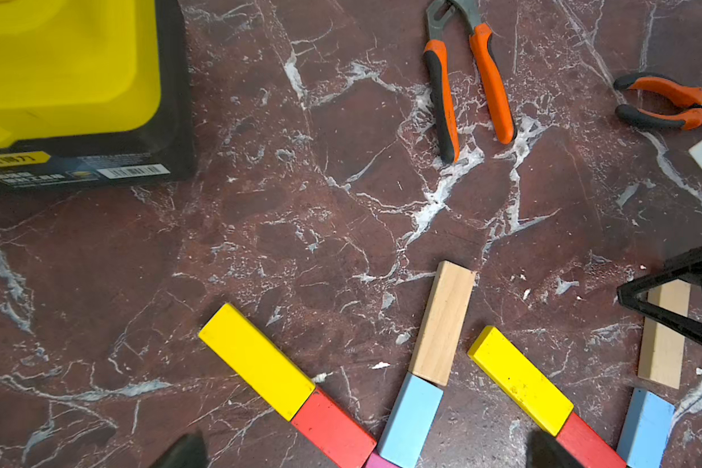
Sideways adjustment for the light-blue block at pixel (419, 397)? Round it. Reply in plain English.
Something like 4cm right.
What's the remaining forward stroke to the light-blue block at pixel (419, 397)? Round it. Reply in plain English.
The light-blue block at pixel (419, 397): 15cm.
